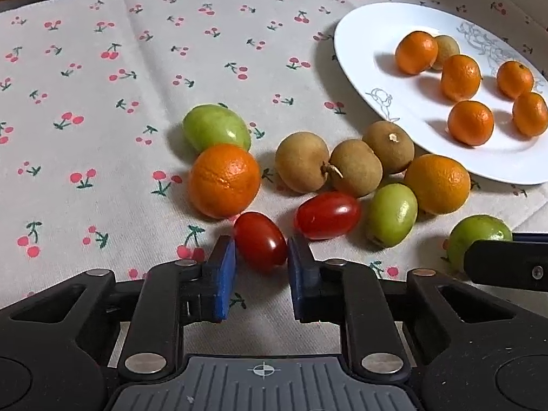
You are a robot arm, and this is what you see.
Operator: If you ran np.fliplr on the photo, which side would the white plate near (x=367, y=36) appear on, left or right?
Robot: left
Operator: When the white plate near (x=367, y=36) is dragged toward the photo's centre, which side of it trails, left or right?
Robot: right
